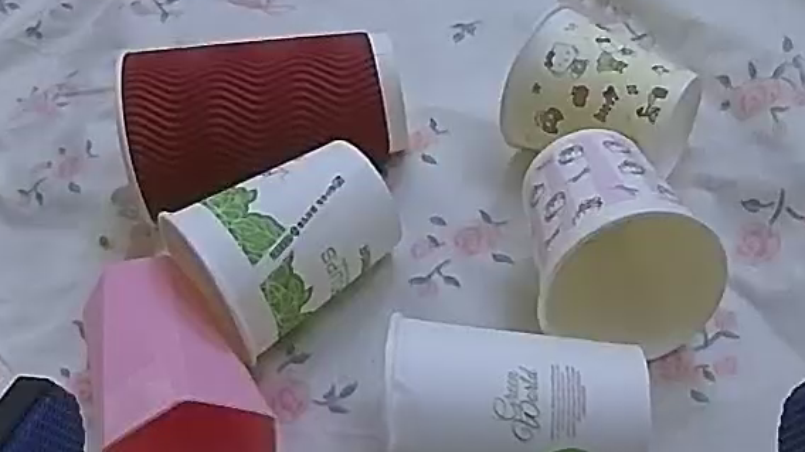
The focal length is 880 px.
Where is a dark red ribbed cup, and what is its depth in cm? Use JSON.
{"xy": [217, 114], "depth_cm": 37.9}
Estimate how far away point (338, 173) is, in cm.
34.6
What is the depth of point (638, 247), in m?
0.285
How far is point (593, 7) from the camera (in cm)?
48.3
